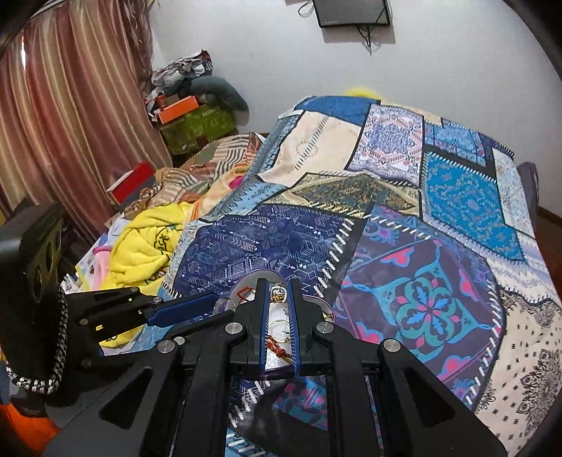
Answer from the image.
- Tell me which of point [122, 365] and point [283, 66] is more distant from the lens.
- point [283, 66]
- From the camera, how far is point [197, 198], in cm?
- around 70.5 centimetres
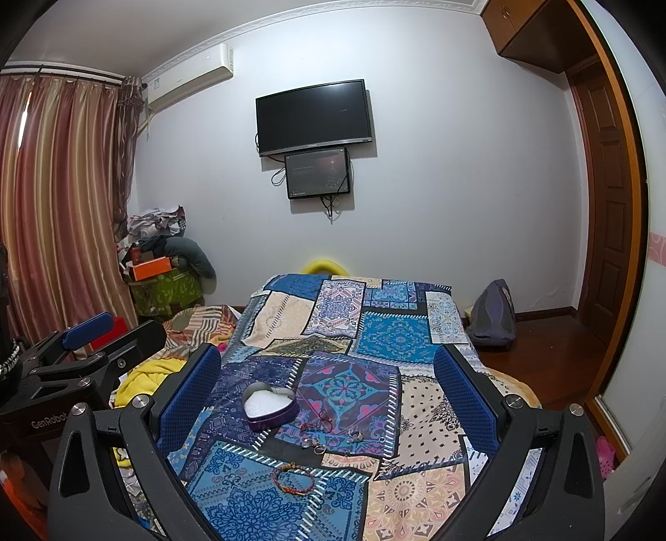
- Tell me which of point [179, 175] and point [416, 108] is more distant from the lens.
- point [179, 175]
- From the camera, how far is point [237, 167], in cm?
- around 161.2 centimetres
